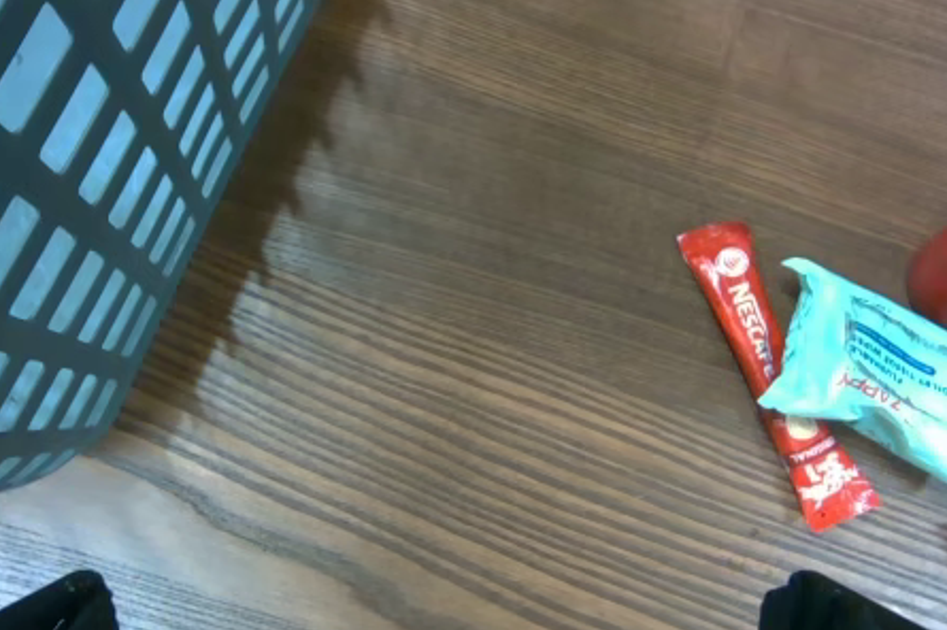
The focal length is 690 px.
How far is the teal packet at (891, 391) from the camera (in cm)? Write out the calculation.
Real span ≈ 6.0 cm
Edges: (871, 437), (924, 320)
Span in the image = √((924 - 871)² + (437 - 320)²) = 128 px
Depth = focal length × real span / span in the image = 690 × 6.0 / 128 = 32.3 cm
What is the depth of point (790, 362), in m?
0.311
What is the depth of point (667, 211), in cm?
34.5
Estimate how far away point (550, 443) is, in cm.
32.4
